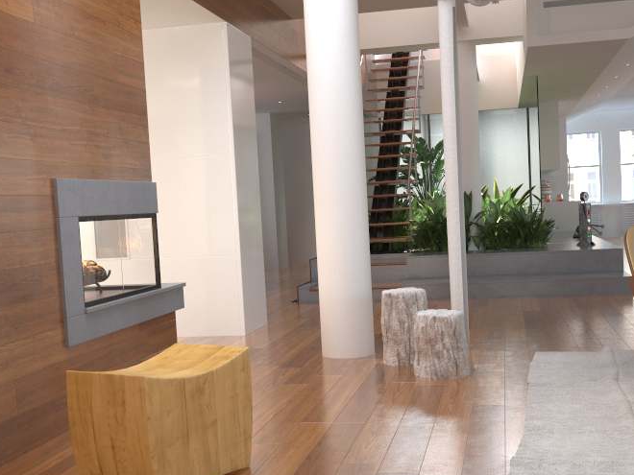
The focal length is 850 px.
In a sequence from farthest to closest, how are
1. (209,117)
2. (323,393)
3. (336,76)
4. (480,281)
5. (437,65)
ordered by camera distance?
(437,65)
(480,281)
(209,117)
(336,76)
(323,393)

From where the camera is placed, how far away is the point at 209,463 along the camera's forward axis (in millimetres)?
2841

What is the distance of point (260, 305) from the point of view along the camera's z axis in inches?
263

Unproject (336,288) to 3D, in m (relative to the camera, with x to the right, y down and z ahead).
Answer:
(0.12, 0.31, 5.09)

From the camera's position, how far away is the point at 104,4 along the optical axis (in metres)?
4.28

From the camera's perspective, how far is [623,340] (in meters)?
5.19

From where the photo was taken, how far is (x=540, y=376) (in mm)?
4254

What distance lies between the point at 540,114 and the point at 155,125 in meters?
7.58

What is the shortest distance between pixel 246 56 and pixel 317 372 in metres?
2.93

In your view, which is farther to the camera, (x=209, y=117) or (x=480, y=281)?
(x=480, y=281)

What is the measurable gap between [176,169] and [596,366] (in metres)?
3.36

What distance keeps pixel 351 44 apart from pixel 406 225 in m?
5.16

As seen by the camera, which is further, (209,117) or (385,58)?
(385,58)

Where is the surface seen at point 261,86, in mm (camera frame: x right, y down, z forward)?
(-642, -1758, 10038)

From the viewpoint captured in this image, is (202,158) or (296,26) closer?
(202,158)

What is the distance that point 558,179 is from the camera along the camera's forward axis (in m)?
14.8

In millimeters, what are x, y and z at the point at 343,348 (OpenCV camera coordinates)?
(159, 670, 5095)

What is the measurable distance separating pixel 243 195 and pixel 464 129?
347cm

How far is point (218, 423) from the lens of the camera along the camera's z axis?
9.47 ft

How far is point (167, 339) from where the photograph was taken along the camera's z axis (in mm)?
4838

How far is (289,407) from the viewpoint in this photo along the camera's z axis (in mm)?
3916

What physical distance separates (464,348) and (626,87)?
10.2m

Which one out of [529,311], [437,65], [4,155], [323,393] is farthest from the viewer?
[437,65]
